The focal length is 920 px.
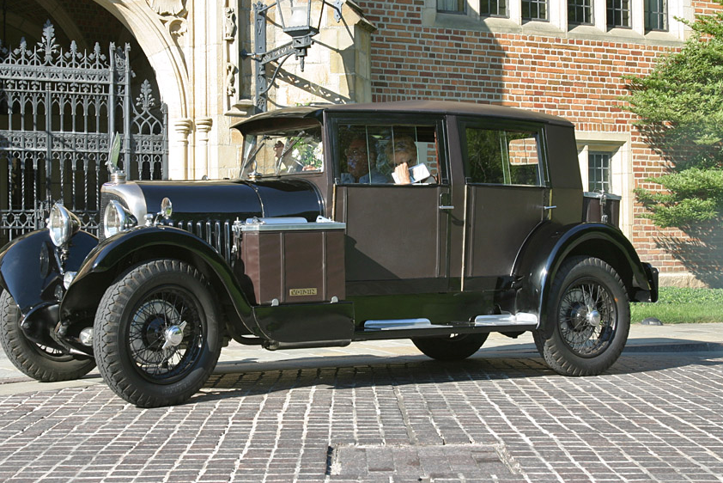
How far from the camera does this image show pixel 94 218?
12.7 meters

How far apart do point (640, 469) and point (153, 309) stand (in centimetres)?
298

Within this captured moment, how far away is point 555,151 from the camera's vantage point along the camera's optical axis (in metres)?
7.34

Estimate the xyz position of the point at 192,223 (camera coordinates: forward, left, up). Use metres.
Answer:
(5.97, 1.09, 0.11)

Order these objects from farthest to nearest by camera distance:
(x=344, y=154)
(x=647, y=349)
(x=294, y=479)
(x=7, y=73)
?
1. (x=7, y=73)
2. (x=647, y=349)
3. (x=344, y=154)
4. (x=294, y=479)

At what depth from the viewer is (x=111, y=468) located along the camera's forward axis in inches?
163

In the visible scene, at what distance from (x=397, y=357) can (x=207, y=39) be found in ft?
21.0

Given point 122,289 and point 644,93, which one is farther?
point 644,93

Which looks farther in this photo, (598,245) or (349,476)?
(598,245)

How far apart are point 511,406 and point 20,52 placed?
913 centimetres

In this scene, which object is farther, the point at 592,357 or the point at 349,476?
the point at 592,357

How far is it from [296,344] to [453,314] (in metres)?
1.34

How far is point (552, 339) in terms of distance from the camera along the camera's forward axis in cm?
679

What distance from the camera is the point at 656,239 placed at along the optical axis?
17.3 m

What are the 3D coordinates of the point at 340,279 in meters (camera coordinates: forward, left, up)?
(6.09, 0.14, -0.25)

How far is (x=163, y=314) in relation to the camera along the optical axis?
5.66 metres

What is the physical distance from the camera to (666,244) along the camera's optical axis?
57.0ft

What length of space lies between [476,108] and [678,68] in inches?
451

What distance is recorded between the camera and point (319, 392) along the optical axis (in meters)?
6.25

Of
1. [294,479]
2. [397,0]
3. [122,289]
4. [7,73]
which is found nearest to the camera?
[294,479]

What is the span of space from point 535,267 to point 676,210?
11041mm

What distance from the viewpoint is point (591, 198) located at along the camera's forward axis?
751 centimetres

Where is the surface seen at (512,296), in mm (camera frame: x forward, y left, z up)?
(6900, -1122, -406)
